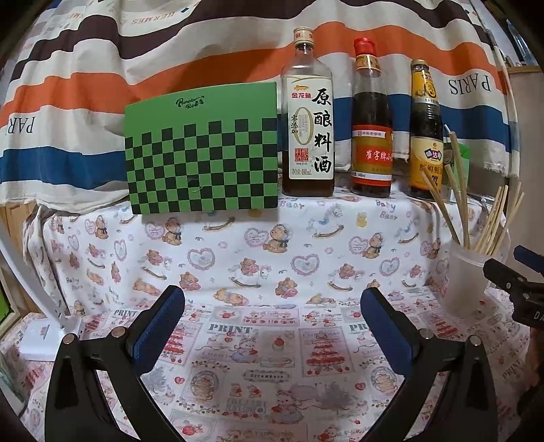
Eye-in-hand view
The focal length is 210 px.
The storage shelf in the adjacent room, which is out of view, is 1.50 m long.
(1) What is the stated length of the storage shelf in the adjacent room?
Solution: The storage shelf is stated to be 1.50 m long.
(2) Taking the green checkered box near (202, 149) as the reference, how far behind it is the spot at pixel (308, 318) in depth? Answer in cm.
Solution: 6.1 cm
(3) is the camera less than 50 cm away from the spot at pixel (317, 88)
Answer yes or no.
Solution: yes
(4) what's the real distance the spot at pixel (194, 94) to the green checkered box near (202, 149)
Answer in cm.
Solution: 6.0 cm
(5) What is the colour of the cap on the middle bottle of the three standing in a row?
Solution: The cap on the middle bottle is red.
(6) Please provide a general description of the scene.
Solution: A surface covered with a cloth printed with teddy bears and hearts extends before a pair of black gripper fingers. Behind it stand a green checkered box and three bottles, against a hanging fabric with wavy stripes. At the right, a pale container holds several thin wooden sticks.
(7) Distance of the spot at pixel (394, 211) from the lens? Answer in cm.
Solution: 24.4 cm
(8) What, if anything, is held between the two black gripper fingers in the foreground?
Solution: Nothing; the gripper is empty.
